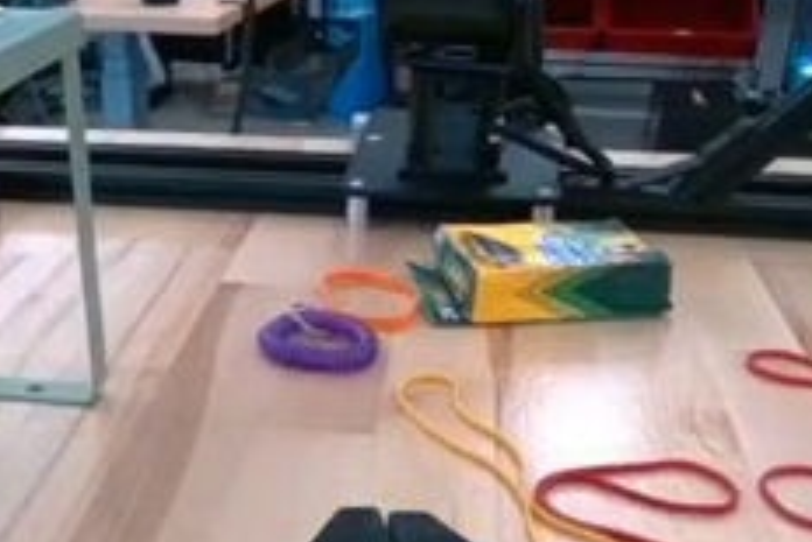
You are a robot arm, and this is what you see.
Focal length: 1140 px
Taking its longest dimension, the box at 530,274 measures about 4.3 in.
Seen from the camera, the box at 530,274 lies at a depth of 20.7 in.
